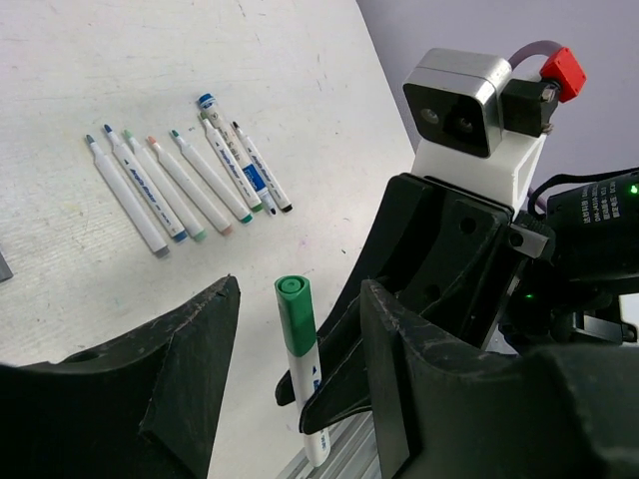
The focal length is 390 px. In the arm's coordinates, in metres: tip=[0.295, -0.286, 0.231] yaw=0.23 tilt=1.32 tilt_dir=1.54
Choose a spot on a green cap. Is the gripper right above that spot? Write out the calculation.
Green cap: at (292, 288)
Spot straight below the gripper: (104, 328)
Gap right in the picture ≈ -0.012 m (measured parallel to the ground, though from here the point appears right of the landing spot)
Gap up in the picture ≈ -0.003 m
Picture right, in the arm's axes = (cos(yaw), sin(yaw)) = (cos(0.23), sin(0.23)) = (0.974, 0.228)
Picture up, in the arm's axes = (-sin(yaw), cos(yaw)) = (-0.228, 0.974)
Move = gap right · picture right + gap up · picture up = -0.012 · (0.974, 0.228) + (-0.003) · (-0.228, 0.974) = (-0.011, -0.006) m
New position = tip + move = (0.295, -0.286) + (-0.011, -0.006) = (0.284, -0.292) m
Distance to move = √((-0.011)² + (-0.006)²) = 0.013 m
Lined up (within 0.02 m)? 0.013 < 0.02, so yes
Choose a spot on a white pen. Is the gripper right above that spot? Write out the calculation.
White pen: at (105, 165)
Spot straight below the gripper: (104, 328)
Gap right in the picture ≈ -0.025 m
Gap up in the picture ≈ 0.126 m
Picture right, in the arm's axes = (cos(yaw), sin(yaw)) = (cos(0.23), sin(0.23)) = (0.974, 0.228)
Picture up, in the arm's axes = (-sin(yaw), cos(yaw)) = (-0.228, 0.974)
Move = gap right · picture right + gap up · picture up = -0.025 · (0.974, 0.228) + 0.126 · (-0.228, 0.974) = (-0.053, 0.117) m
New position = tip + move = (0.295, -0.286) + (-0.053, 0.117) = (0.242, -0.169) m
Distance to move = √((-0.053)² + 0.117²) = 0.128 m
Lined up (within 0.02 m)? 0.128 ≥ 0.02, so no
